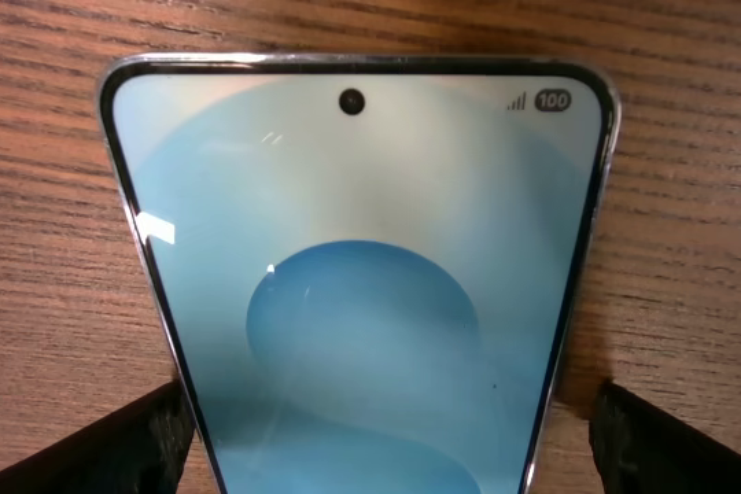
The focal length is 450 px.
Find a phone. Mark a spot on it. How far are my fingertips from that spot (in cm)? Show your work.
Where the fingertips would meet: at (394, 405), depth ≈ 9.5 cm
Phone: at (362, 191), depth ≈ 6.8 cm
Ahead = object depth − fingertip depth = 6.8 − 9.5 = -2.7 cm
Right of the fingertips ≈ -0.5 cm
Down from the fingertips ≈ -4.2 cm
Distance = √(ahead² + right² + down²) = √((-2.7)² + (-0.5)² + (-4.2)²) = 5.0 cm
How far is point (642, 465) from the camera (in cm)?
7.7
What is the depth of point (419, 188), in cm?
6.8
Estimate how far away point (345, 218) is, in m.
0.070
